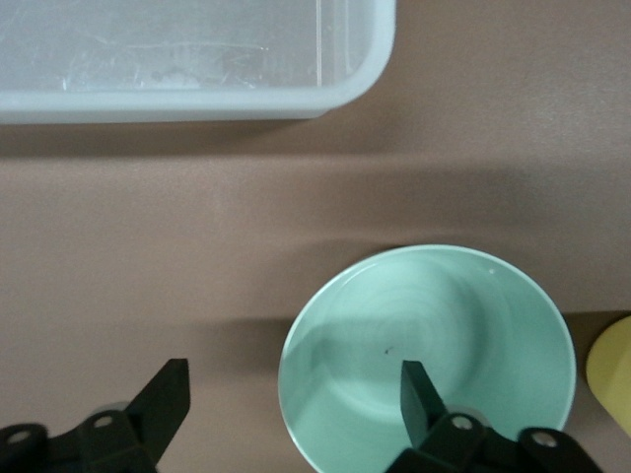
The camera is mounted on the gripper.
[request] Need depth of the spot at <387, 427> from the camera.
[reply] 0.198 metres
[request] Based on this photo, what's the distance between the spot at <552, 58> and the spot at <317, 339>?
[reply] 0.169 metres
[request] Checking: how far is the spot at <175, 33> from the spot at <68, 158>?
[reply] 0.076 metres
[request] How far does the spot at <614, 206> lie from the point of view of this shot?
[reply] 0.180 metres
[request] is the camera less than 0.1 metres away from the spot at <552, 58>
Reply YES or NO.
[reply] NO
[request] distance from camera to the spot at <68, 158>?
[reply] 0.178 metres
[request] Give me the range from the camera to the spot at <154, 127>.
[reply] 0.175 metres
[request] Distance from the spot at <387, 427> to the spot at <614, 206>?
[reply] 0.155 metres
